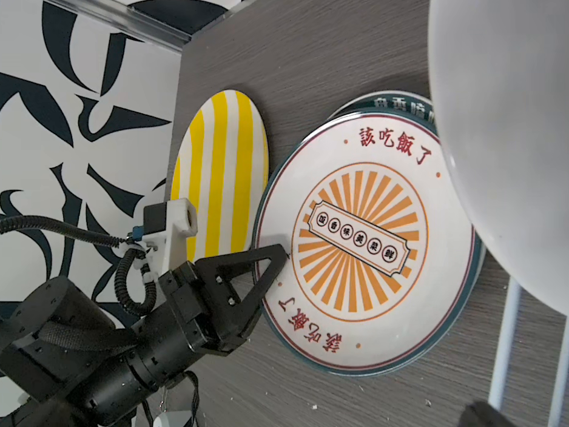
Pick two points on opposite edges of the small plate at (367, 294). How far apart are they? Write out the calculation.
Physical size: about 20.1 cm
Edges: (313, 132), (408, 361)
Size in pixels = sqrt((408 - 313)^2 + (361 - 132)^2) = 248 px
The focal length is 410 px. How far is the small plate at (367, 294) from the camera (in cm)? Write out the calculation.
Distance from the camera = focal length * physical size / size in pixels = 410 * 20.1 / 248 = 33.2 cm
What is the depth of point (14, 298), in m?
0.650
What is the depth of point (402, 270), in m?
0.315
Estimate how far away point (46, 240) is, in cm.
67.8
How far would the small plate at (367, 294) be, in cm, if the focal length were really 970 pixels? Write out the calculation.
Distance from the camera = focal length * physical size / size in pixels = 970 * 20.1 / 248 = 78.6 cm
